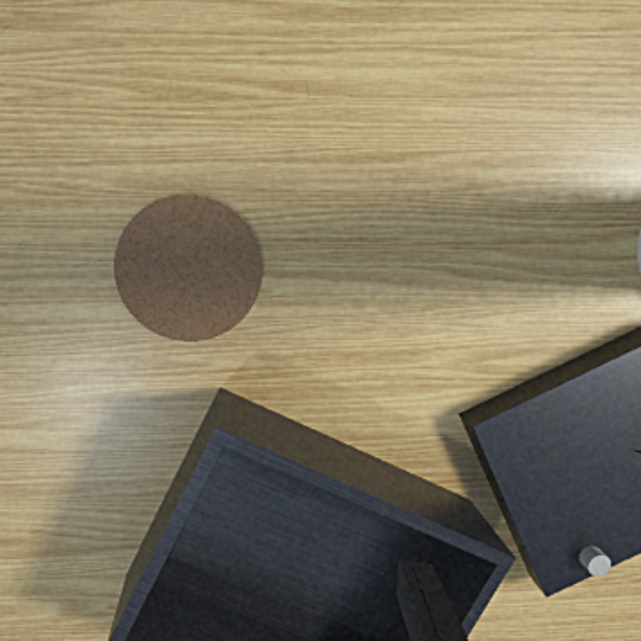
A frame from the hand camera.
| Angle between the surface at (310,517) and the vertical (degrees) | 90 |
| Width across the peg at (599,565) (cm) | 1.6 |
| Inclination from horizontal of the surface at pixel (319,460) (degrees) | 90 |
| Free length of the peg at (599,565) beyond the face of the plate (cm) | 1.2 |
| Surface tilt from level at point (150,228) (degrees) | 0 |
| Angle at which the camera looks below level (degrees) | 76 |
